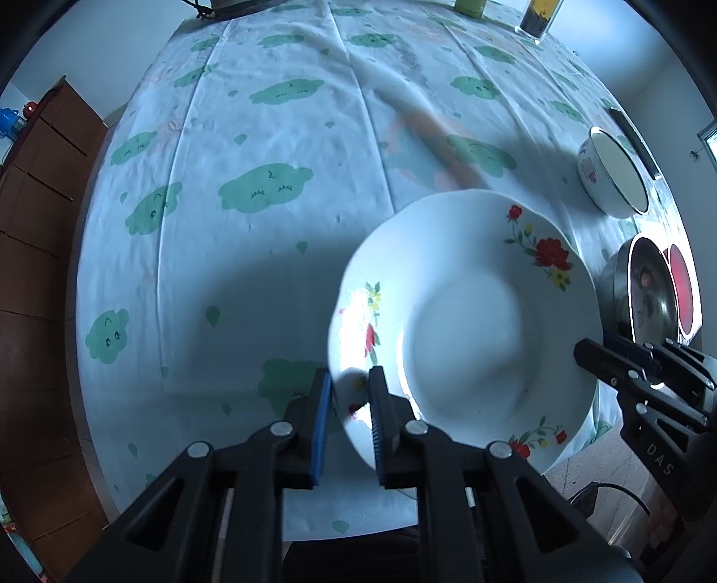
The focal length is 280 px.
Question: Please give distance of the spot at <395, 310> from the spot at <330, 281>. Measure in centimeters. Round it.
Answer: 5 centimeters.

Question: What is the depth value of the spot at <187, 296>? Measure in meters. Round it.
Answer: 0.17 meters.

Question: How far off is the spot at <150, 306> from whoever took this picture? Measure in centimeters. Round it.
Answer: 17 centimeters.

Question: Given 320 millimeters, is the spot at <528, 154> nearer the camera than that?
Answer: Yes.

